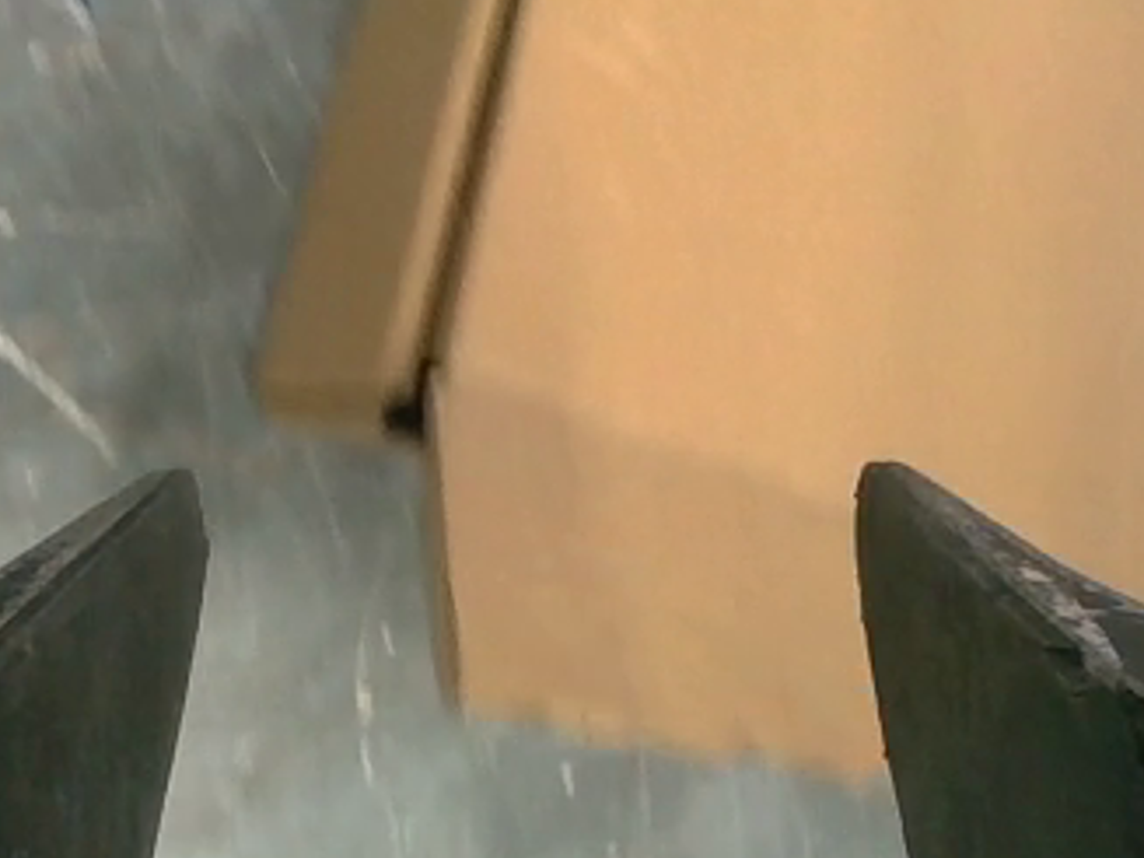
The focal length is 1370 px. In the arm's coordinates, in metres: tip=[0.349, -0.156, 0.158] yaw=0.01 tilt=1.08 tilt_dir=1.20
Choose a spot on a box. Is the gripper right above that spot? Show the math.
Box: at (778, 145)
Where the gripper would land: (99, 476)
Error right in the picture: about 0.119 m
Error up in the picture: about 0.067 m
Picture right, in the arm's axes = (cos(yaw), sin(yaw)) = (cos(0.01), sin(0.01)) = (1.000, 0.010)
Picture up, in the arm's axes = (-sin(yaw), cos(yaw)) = (-0.010, 1.000)
Move = error right * picture right + error up * picture up = 0.119 * (1.000, 0.010) + 0.067 * (-0.010, 1.000) = (0.118, 0.068) m
Goal = tip + move = (0.349, -0.156) + (0.118, 0.068) = (0.467, -0.088) m
Distance to move = sqrt(0.118^2 + 0.068^2) = 0.136 m
Lined up (within 0.02 m)? 0.136 >= 0.02, so no
